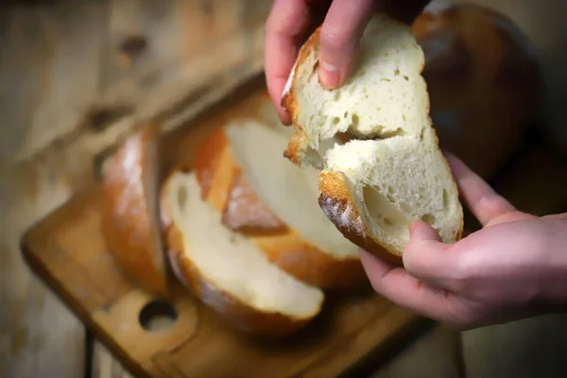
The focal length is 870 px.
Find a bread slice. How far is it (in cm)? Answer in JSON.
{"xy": [374, 142], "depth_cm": 40.8}
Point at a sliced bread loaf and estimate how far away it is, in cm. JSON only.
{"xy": [274, 204], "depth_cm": 48.1}
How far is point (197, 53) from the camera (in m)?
0.583
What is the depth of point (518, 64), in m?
0.509
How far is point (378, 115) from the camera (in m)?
0.426
